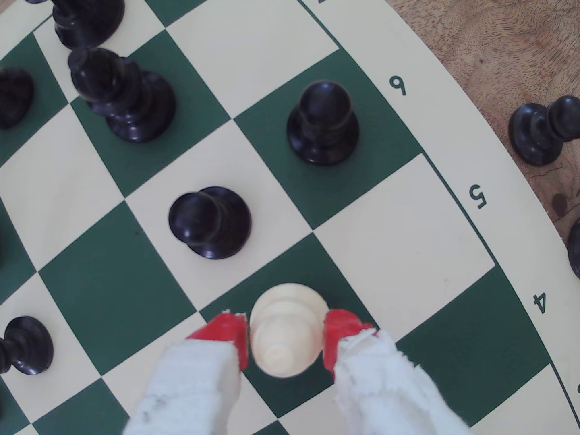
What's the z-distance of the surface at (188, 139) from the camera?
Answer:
133 millimetres
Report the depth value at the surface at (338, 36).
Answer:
133 millimetres
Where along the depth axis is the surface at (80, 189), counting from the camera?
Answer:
134 millimetres
